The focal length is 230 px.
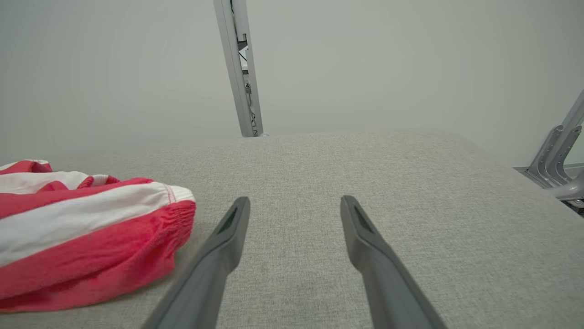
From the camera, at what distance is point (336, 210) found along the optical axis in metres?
0.22

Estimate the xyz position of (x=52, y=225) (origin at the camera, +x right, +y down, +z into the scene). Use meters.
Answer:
(-0.151, 0.027, 0.136)

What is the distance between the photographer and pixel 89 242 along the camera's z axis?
5.58 inches

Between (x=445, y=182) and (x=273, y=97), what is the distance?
19.82 inches

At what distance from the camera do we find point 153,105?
620 millimetres

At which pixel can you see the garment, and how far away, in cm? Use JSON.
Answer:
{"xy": [81, 229], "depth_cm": 14.2}

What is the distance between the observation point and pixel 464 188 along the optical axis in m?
0.25

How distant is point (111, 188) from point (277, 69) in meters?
0.54

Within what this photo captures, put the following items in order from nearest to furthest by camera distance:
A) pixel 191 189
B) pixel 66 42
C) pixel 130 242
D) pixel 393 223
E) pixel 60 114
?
pixel 130 242
pixel 393 223
pixel 191 189
pixel 66 42
pixel 60 114

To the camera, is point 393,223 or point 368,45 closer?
point 393,223

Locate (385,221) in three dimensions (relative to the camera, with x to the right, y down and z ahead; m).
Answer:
(0.088, 0.037, 0.209)

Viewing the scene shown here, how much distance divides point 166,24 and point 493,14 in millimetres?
782

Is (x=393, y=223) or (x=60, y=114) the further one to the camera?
(x=60, y=114)

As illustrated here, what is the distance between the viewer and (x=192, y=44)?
544 millimetres

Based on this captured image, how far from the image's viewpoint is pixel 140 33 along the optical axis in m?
0.52

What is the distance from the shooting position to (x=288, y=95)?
630 millimetres

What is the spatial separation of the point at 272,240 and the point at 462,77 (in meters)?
0.71

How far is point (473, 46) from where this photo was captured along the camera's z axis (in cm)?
54.8
